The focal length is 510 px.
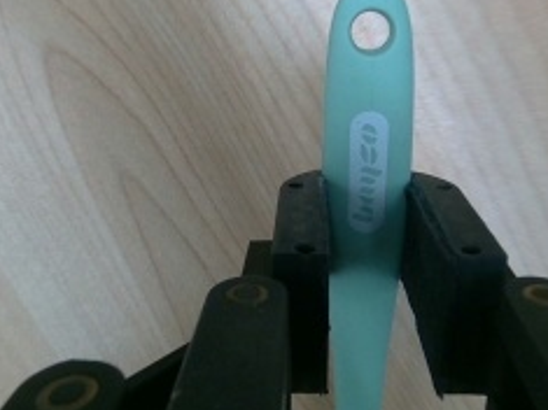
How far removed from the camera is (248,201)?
0.147m

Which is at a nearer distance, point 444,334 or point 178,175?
point 444,334

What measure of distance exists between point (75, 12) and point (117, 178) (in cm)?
4.6

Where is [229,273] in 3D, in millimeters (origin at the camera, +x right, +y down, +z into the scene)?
(-13, 20, 151)

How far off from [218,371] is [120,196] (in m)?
0.101

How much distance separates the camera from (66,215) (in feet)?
0.495

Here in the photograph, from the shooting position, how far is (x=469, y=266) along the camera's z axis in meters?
0.071

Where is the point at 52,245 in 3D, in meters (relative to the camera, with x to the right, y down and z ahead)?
(-0.063, 0.012, 0.153)

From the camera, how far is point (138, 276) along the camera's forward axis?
0.153 metres

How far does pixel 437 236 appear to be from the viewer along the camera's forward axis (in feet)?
0.261

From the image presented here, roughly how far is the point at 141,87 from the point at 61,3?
0.030 meters

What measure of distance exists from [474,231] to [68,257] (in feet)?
0.389

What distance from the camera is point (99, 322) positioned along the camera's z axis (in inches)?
6.18

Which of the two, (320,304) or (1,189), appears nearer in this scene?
(320,304)

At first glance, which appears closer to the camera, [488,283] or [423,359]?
[488,283]

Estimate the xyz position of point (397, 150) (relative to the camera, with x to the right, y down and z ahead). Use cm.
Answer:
(2.3, -1.0, 9.1)

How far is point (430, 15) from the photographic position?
13.3 centimetres

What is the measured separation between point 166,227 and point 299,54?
0.062m

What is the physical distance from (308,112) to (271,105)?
1.1 centimetres

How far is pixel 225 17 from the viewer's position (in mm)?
137

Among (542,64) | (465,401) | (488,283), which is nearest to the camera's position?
(488,283)

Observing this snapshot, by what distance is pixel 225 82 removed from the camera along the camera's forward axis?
0.460ft

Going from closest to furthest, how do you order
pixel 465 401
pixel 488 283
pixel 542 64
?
1. pixel 488 283
2. pixel 542 64
3. pixel 465 401
